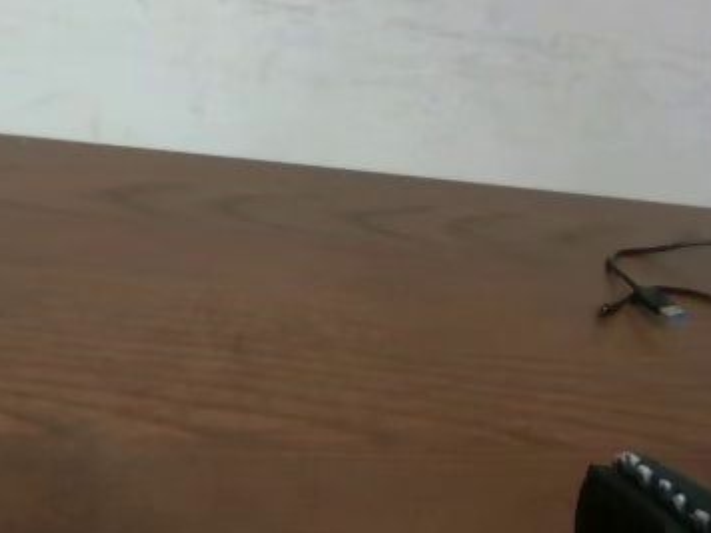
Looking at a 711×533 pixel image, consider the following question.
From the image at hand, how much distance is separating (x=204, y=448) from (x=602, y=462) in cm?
21.1

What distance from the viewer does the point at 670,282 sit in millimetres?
563

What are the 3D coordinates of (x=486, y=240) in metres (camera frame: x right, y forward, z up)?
(0.106, 0.553, 0.021)

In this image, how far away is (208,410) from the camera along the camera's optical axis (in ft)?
1.06

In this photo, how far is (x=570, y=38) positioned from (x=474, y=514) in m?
0.44

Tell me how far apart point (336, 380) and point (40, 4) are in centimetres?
36.9

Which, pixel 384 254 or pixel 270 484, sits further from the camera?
pixel 384 254

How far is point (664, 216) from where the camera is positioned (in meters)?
0.68

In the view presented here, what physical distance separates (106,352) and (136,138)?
0.27 metres

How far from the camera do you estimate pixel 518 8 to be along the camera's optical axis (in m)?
0.56

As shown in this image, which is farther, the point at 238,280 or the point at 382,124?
the point at 382,124

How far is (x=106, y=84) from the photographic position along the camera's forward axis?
0.52 meters

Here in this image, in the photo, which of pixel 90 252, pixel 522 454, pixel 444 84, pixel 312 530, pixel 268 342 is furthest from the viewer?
pixel 444 84

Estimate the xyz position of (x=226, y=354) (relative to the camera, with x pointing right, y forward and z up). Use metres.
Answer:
(-0.073, 0.360, -0.049)

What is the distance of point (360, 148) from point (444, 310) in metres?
0.21

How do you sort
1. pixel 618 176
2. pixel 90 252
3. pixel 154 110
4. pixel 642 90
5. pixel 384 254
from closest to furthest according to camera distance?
1. pixel 90 252
2. pixel 384 254
3. pixel 154 110
4. pixel 642 90
5. pixel 618 176

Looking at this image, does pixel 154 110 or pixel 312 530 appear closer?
pixel 312 530

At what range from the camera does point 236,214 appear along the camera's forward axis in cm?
49.6

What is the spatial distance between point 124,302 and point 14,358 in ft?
0.24

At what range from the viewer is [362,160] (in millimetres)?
602

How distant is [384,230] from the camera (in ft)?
1.73

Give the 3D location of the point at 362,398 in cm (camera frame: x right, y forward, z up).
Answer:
(0.3, 35.6, -7.2)

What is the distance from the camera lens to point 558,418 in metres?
0.38
